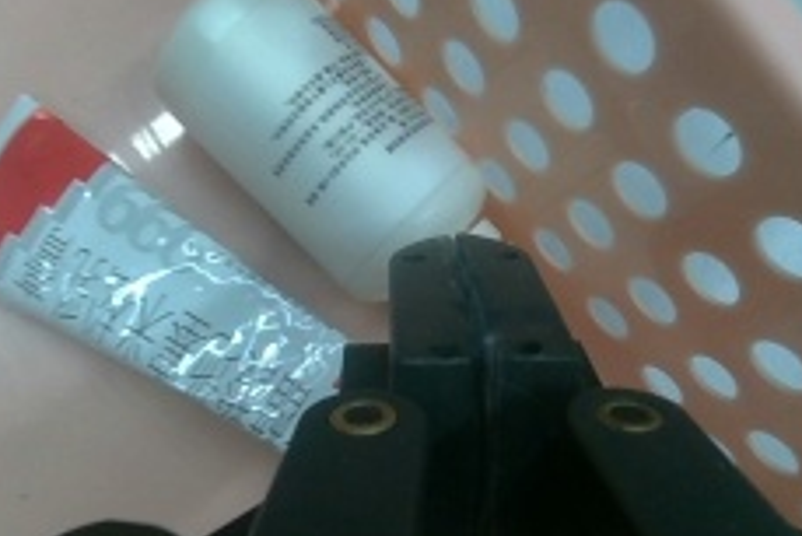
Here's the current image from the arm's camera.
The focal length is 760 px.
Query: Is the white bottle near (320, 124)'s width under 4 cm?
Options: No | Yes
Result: Yes
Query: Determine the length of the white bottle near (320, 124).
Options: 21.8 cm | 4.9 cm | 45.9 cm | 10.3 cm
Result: 4.9 cm
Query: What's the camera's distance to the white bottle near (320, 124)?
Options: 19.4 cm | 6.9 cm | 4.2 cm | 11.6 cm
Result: 11.6 cm
